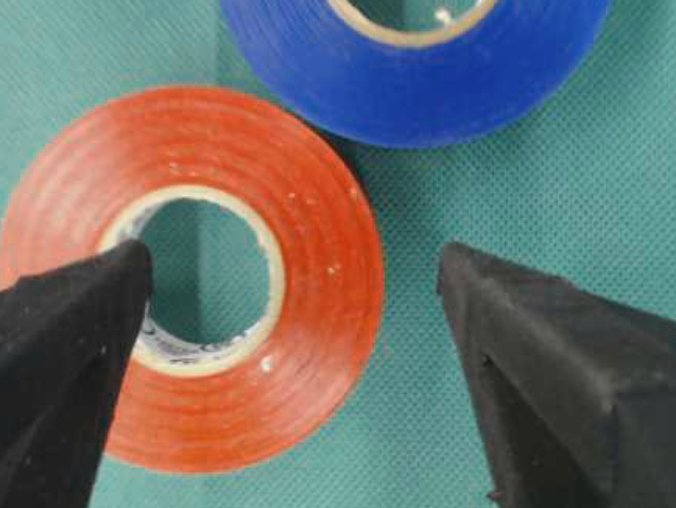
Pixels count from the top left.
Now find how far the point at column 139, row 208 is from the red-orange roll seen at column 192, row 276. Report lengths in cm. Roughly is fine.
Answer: 2
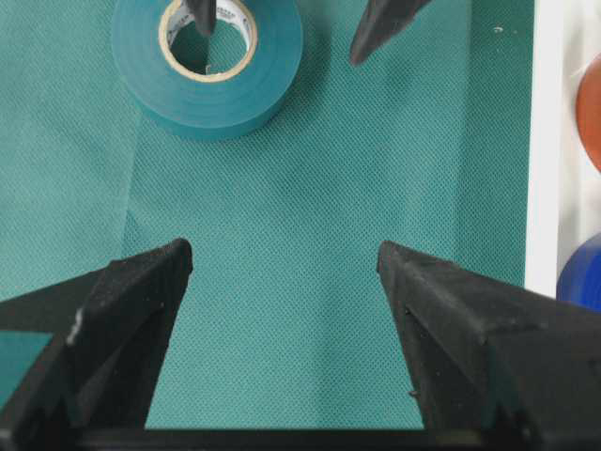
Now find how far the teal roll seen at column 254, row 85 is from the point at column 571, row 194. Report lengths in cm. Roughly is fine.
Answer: 14
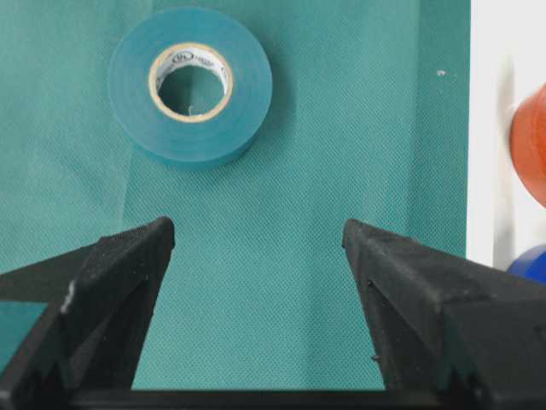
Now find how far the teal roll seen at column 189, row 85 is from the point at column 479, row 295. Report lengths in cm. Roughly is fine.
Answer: 20
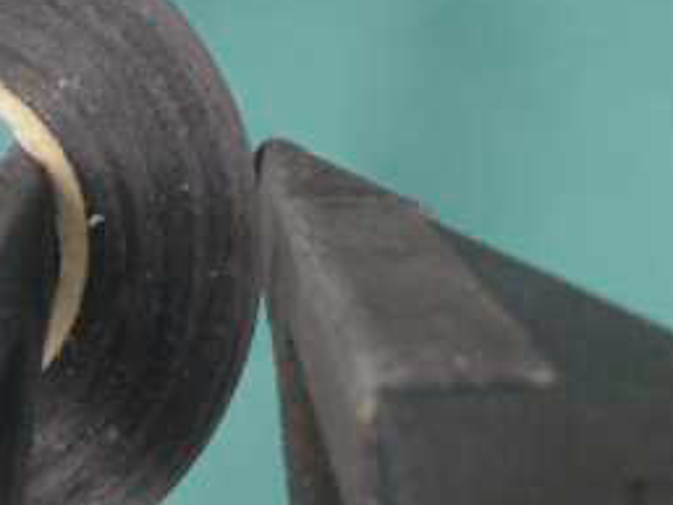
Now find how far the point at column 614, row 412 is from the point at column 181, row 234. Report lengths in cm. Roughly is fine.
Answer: 7
